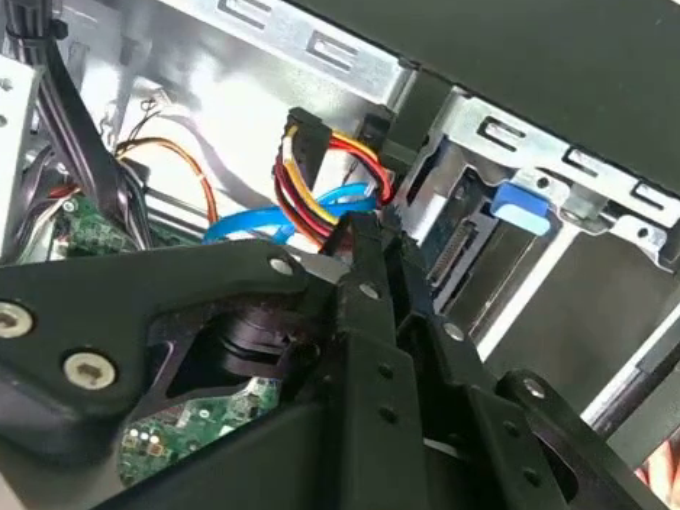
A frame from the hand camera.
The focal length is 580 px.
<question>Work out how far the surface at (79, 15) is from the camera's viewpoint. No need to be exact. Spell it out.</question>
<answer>twenty-four centimetres</answer>
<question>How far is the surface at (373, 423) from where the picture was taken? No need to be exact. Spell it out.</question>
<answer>eight centimetres</answer>
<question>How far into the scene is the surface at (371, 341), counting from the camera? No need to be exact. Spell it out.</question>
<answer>ten centimetres</answer>
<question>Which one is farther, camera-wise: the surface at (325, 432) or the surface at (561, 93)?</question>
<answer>the surface at (561, 93)</answer>
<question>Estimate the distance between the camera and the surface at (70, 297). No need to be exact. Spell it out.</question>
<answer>eight centimetres</answer>
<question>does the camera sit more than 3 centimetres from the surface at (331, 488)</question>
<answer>yes</answer>
